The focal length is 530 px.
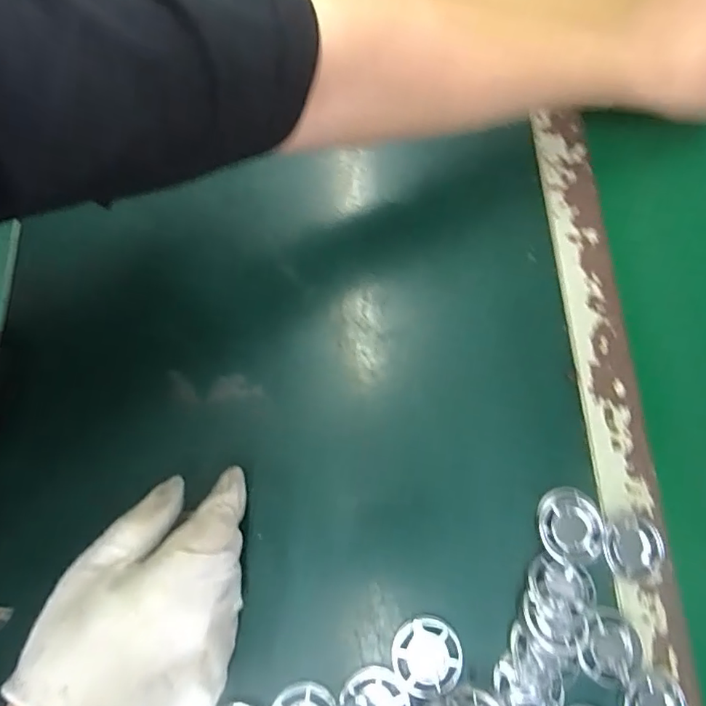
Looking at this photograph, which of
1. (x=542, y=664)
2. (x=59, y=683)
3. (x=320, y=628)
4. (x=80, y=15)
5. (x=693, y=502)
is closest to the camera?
(x=80, y=15)

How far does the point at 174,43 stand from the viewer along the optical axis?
227 mm

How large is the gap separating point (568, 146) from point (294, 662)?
41.8 centimetres

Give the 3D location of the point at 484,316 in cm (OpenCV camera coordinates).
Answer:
(9.7, -2.6, 38.0)

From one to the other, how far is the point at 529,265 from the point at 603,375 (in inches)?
3.76

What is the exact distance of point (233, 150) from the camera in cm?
28.6

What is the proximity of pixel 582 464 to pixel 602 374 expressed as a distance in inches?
2.62

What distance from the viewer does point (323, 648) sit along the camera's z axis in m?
0.320

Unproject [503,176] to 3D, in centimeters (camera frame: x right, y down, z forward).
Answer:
(12.1, -14.1, 41.7)

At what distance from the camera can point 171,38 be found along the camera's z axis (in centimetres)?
22.6

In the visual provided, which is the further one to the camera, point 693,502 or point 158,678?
point 693,502

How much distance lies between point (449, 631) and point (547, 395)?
0.530 ft

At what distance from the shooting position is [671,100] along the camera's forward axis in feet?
1.296

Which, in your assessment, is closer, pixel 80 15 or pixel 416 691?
pixel 80 15

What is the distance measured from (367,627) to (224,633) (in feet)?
0.284

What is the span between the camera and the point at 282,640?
32.5 centimetres

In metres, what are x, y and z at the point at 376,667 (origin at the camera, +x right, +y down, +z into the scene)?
(0.014, 0.181, 0.308)

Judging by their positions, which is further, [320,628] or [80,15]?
[320,628]

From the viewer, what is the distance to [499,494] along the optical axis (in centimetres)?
34.5

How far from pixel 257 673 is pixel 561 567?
18.8cm

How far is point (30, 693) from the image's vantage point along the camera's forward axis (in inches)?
9.60

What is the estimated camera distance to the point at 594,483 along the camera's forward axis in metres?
0.336

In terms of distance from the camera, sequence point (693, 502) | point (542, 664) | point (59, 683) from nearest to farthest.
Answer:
1. point (59, 683)
2. point (542, 664)
3. point (693, 502)
